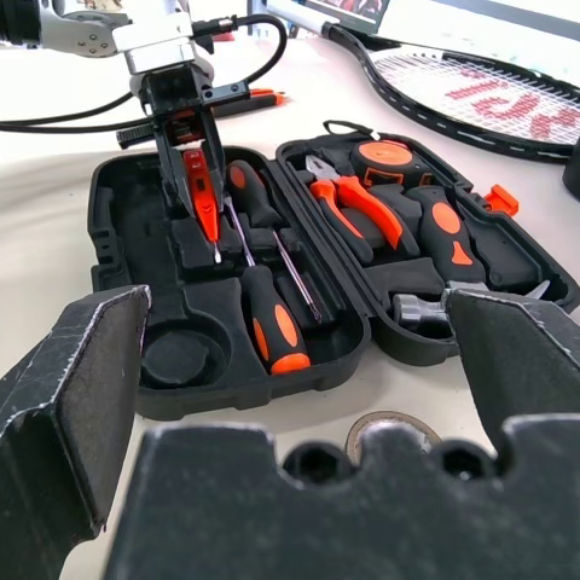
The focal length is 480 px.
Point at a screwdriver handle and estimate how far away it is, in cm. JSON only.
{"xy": [276, 329], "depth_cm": 26.0}
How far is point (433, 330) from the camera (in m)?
0.281
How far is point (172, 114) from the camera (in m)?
0.311
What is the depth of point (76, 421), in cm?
6.3
